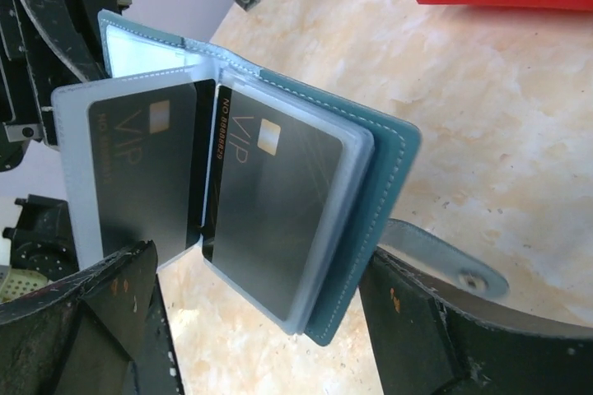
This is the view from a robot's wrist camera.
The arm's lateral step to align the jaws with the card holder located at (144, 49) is 5 cm left.
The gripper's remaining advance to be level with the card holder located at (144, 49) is 7 cm.
